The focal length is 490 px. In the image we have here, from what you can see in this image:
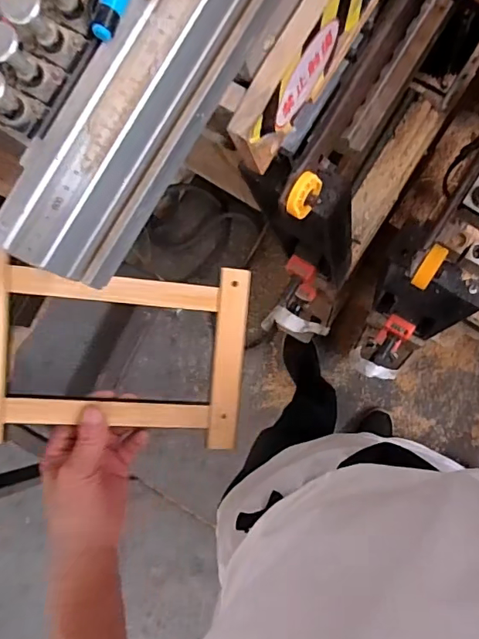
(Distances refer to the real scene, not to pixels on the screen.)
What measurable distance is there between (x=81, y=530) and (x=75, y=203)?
29.2 cm

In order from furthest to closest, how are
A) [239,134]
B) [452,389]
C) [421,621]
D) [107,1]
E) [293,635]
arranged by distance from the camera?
[452,389]
[239,134]
[107,1]
[293,635]
[421,621]

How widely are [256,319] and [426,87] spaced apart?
0.827 meters

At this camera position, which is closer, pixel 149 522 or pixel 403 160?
pixel 403 160

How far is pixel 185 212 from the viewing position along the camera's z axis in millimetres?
1666

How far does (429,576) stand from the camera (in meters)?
0.233

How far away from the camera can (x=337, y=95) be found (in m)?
0.541

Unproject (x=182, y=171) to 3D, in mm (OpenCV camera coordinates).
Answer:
(-163, -469, 1673)

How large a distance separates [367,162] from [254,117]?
0.585 metres

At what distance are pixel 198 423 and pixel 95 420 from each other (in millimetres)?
94

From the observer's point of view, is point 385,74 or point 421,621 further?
point 385,74

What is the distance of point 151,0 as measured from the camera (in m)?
0.293

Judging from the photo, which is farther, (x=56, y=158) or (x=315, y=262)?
(x=315, y=262)

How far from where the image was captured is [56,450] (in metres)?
0.483

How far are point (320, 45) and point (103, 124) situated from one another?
26.0 centimetres

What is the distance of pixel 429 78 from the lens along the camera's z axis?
0.927 m

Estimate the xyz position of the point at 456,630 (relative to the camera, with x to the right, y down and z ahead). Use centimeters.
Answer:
(9.5, 13.5, 19.1)

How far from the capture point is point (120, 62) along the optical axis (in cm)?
29.3

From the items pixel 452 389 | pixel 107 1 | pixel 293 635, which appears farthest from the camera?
pixel 452 389

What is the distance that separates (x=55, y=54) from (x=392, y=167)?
2.706 feet

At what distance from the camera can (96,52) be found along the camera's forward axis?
29.6cm

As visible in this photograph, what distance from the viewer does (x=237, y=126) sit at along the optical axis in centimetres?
43.2

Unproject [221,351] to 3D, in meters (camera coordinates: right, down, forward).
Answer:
(-0.013, 0.034, 0.492)
